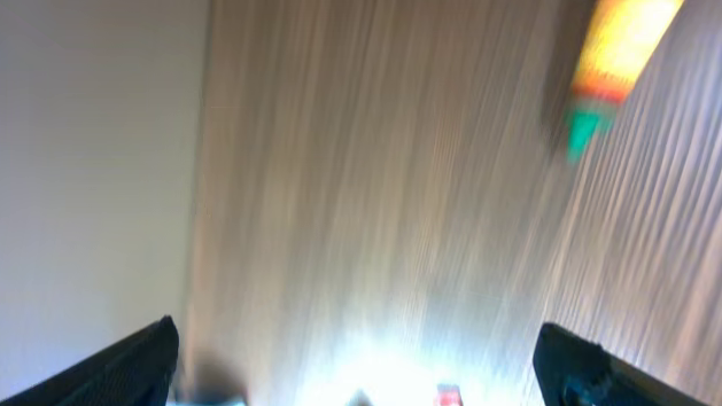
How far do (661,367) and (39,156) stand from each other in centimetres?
65.6

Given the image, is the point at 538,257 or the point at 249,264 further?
the point at 249,264

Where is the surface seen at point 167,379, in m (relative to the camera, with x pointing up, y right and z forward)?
(-0.044, -0.048, 0.091)

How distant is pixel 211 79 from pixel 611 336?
585 mm

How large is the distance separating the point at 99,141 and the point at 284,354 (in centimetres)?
36.7

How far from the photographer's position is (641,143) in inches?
13.44

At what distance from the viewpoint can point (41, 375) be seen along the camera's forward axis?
0.436 m

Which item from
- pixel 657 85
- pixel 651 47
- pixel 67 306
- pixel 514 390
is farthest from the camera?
pixel 67 306

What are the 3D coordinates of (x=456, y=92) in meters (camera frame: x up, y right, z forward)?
(0.120, 0.103, 0.404)

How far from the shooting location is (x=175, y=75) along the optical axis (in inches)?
20.05

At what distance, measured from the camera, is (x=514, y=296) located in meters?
0.398

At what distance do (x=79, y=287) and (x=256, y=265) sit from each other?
21.6 centimetres

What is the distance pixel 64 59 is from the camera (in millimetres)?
386

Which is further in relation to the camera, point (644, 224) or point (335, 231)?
point (335, 231)

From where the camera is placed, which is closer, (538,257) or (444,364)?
(538,257)

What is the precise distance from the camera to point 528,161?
38.1cm

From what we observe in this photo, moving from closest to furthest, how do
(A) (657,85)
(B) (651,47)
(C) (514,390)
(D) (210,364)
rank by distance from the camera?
1. (B) (651,47)
2. (A) (657,85)
3. (C) (514,390)
4. (D) (210,364)

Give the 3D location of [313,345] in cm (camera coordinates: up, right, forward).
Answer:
(-19.6, -6.4, 50.8)

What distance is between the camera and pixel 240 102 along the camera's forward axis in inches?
20.54

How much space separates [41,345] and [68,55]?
334 mm

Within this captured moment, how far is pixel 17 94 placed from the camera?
1.175 ft

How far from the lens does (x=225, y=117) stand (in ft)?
1.757

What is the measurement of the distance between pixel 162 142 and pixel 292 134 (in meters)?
0.189
